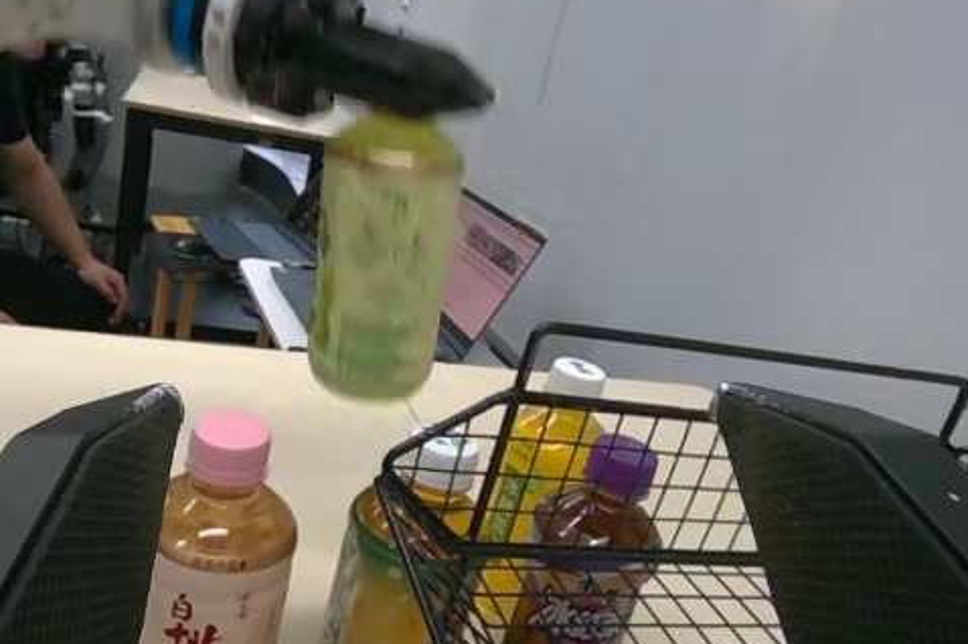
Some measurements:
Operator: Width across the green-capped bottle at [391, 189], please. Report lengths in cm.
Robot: 5.6 centimeters
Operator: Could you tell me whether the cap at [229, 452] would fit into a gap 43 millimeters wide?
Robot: Yes
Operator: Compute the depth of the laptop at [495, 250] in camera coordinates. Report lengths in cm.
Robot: 119.2 centimeters
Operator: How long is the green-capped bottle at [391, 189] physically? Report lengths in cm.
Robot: 12.6 centimeters
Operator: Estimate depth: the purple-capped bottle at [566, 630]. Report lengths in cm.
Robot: 34.3 centimeters
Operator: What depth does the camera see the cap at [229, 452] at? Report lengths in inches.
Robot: 11.2 inches
